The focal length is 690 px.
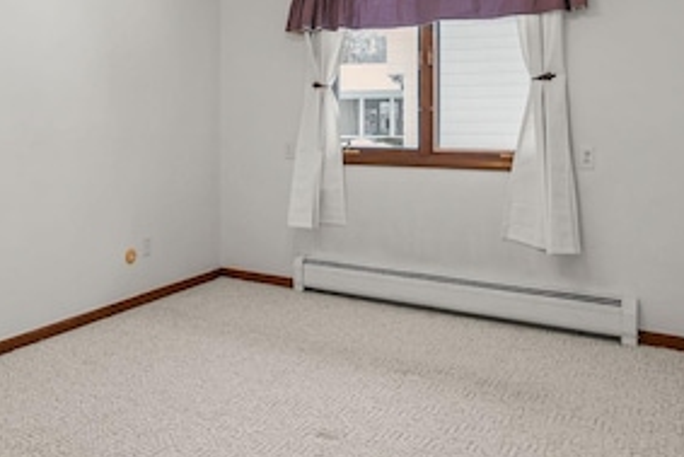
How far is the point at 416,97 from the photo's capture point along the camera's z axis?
4.40 m

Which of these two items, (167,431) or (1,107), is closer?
(167,431)

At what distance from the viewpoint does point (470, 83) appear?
14.0 ft

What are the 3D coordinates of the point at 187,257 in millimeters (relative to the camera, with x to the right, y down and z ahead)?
(-1095, 192, 4798)

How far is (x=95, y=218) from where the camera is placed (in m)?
3.97

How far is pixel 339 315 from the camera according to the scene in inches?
170

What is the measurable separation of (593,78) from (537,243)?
3.10 feet

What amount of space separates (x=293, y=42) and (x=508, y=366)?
2.46 meters

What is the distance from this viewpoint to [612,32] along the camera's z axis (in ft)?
12.5

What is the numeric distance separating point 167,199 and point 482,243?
201cm

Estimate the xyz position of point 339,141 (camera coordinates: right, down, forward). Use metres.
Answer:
(-0.03, -0.59, 4.62)

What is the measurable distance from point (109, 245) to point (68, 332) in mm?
569

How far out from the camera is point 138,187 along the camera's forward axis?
14.0 feet

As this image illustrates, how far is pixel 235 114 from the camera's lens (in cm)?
493

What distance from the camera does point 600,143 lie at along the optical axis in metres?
3.92

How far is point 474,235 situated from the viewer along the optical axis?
4.31m

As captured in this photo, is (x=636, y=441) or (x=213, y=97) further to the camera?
(x=213, y=97)

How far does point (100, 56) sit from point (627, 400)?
3.17m

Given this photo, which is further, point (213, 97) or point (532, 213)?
point (213, 97)

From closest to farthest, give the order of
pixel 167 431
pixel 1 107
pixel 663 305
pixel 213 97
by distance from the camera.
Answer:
1. pixel 167 431
2. pixel 1 107
3. pixel 663 305
4. pixel 213 97

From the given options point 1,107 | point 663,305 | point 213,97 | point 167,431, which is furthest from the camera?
point 213,97

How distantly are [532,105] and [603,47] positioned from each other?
0.47 meters

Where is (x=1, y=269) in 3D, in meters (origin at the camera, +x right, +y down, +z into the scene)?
(-1.75, 0.21, 3.40)
